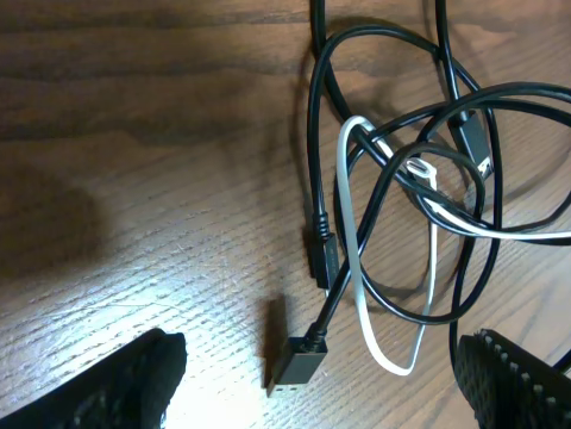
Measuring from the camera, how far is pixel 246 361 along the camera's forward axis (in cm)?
15.2

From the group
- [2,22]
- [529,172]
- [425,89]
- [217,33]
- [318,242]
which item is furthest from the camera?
[529,172]

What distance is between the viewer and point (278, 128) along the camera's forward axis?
14.6cm

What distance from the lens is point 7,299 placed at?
0.372 feet

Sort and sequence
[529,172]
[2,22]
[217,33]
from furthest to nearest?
[529,172] > [217,33] > [2,22]

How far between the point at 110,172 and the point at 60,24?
0.135ft

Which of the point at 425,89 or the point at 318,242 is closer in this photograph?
the point at 318,242

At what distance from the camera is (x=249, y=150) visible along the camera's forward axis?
0.141 meters

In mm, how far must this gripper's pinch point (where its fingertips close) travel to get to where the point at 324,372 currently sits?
86

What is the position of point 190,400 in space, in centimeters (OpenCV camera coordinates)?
(-3.4, 6.8, 14.3)

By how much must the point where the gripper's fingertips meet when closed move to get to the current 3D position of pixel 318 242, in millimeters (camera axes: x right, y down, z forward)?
(5, -23, 60)

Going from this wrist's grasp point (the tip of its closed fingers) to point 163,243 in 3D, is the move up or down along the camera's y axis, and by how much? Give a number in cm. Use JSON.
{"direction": "up", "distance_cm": 2.4}

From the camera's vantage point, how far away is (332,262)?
0.517 ft

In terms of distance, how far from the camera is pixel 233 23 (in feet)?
0.435

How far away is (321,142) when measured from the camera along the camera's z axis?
6.13 inches

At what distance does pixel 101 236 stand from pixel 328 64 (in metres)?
0.102

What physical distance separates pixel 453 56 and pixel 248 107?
4.60 inches

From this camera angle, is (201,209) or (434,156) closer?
(201,209)

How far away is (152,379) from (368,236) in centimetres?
9.8

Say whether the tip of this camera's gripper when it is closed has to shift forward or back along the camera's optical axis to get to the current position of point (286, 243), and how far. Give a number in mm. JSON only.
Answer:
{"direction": "forward", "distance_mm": 59}

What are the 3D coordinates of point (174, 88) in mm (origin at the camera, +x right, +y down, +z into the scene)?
(-35, -40, 126)

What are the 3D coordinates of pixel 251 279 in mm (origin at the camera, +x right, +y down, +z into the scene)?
(-12, 25, 149)

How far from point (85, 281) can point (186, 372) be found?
48 millimetres

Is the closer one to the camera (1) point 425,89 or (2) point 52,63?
(2) point 52,63

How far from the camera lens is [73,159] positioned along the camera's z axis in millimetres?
116

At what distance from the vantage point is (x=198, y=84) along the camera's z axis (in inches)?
5.11

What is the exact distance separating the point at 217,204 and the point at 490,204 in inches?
6.55
